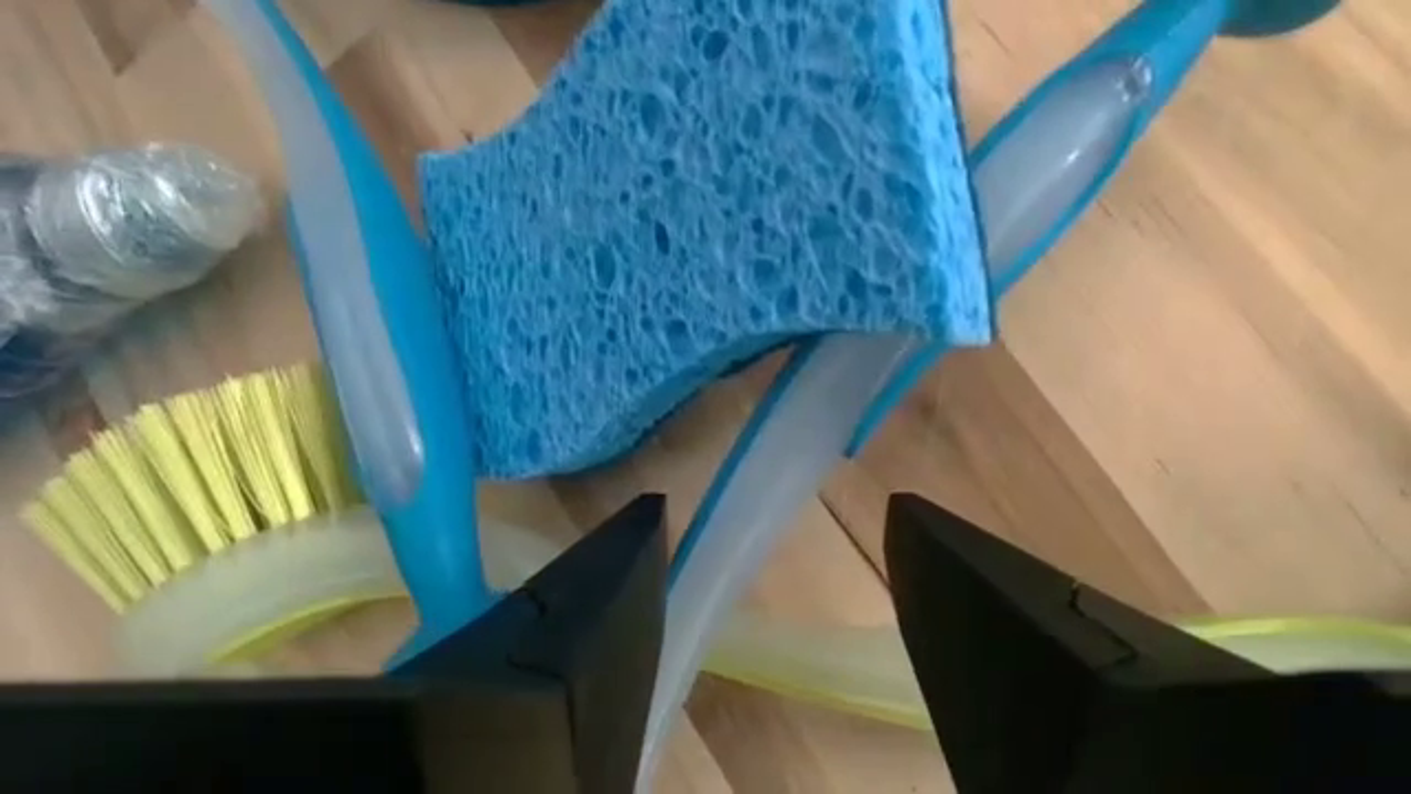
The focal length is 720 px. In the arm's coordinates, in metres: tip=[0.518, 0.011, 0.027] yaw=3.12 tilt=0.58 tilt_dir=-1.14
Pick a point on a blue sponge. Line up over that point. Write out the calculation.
Blue sponge: pixel (713, 210)
Where the gripper would land: (814, 515)
Gap right in the image ≈ -0.007 m
Gap up in the image ≈ 0.042 m
Image right, in the arm's axes = (cos(yaw), sin(yaw)) = (cos(3.12), sin(3.12)) = (-1.000, 0.022)
Image up, in the arm's axes = (-sin(yaw), cos(yaw)) = (-0.022, -1.000)
Move = gap right × image right + gap up × image up = -0.007 × (-1.000, 0.022) + 0.042 × (-0.022, -1.000) = (0.006, -0.042) m
Target = tip + move = (0.518, 0.011) + (0.006, -0.042) = (0.524, -0.031) m
Distance to move = √(0.006² + (-0.042)²) = 0.042 m
Lined up before the move (within 0.02 m)? 0.042 ≥ 0.02, so no
